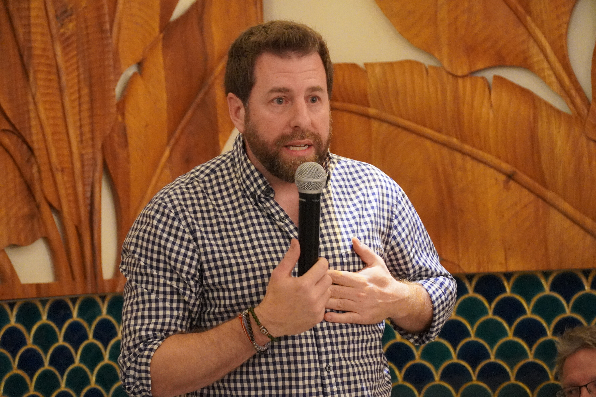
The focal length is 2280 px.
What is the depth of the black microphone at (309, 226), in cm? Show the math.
Edge pixels: (310, 161), (310, 268)
Actual span parallel to the image plane ≈ 17.9 cm
Span in pixels = 268 − 161 = 107 px
Depth = focal length × actual span / span in pixels = 2280 × 17.9 / 107 = 381.4 cm
